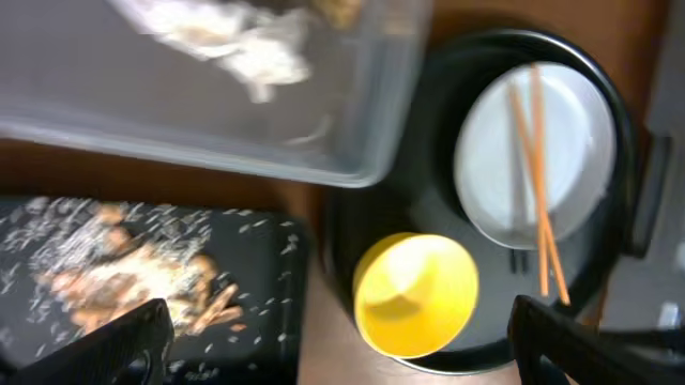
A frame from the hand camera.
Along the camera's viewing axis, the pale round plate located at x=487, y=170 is 0.36 metres out.
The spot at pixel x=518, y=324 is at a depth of 0.09 metres.
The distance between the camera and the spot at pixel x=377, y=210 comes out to 0.34 metres.
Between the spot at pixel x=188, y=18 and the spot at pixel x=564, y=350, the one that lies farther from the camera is the spot at pixel x=188, y=18.
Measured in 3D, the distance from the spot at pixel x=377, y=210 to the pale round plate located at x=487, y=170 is 0.12 metres.
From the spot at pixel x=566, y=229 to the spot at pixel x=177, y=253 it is 0.39 metres.
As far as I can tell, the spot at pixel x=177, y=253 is 0.30 metres from the camera.
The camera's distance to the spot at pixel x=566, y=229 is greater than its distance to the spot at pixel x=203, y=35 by 0.14 metres.
